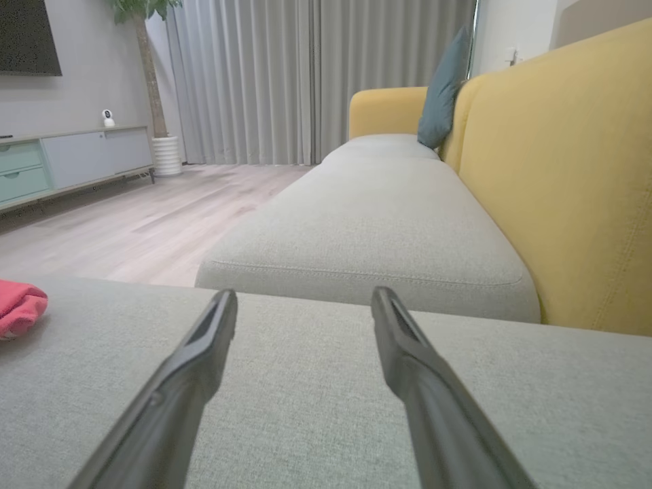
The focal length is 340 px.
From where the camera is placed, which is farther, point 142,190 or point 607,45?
point 142,190

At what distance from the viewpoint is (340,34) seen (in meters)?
3.273

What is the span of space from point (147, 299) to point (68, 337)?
0.089m

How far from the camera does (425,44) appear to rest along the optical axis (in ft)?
10.486

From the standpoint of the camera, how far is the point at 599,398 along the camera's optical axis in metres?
0.227

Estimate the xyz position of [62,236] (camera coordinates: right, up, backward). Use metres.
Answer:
(-1.418, 0.050, -1.683)

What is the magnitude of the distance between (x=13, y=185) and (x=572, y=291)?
2520mm

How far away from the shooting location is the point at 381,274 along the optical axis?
20.02 inches

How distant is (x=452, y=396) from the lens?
0.069m

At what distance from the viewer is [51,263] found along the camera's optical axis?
134.5cm

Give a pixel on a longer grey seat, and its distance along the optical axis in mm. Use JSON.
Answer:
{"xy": [374, 225], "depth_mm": 611}

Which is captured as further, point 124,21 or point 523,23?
point 124,21

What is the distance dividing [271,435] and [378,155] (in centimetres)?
139.4

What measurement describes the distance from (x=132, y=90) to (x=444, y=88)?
285.8cm

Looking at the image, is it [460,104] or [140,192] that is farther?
[140,192]

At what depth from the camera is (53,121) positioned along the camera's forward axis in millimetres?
2333

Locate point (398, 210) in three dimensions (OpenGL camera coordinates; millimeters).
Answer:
(144, 66, -695)

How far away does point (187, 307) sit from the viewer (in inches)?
13.67
